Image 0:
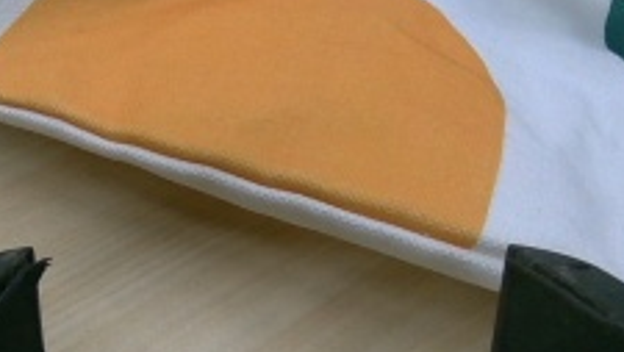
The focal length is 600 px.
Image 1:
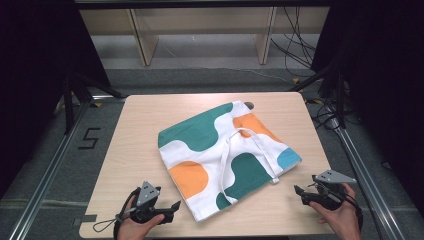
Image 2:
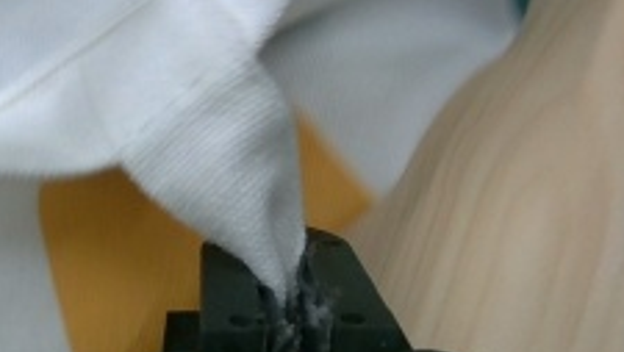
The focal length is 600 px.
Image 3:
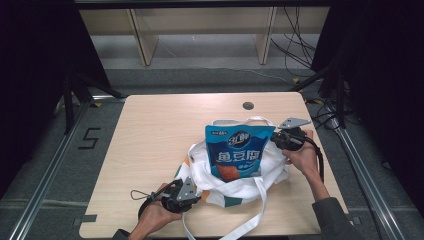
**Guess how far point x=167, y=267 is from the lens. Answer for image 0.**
15.1 cm

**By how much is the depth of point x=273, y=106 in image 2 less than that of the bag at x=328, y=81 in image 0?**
5.6 cm

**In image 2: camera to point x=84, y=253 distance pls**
11.5 cm

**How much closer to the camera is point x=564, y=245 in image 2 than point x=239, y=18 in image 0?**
2.9 cm

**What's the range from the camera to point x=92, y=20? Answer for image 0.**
16.0 cm

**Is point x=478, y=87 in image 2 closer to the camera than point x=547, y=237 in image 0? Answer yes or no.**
No

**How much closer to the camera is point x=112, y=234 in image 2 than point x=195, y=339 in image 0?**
2.4 cm

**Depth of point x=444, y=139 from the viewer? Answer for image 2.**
14.6 cm

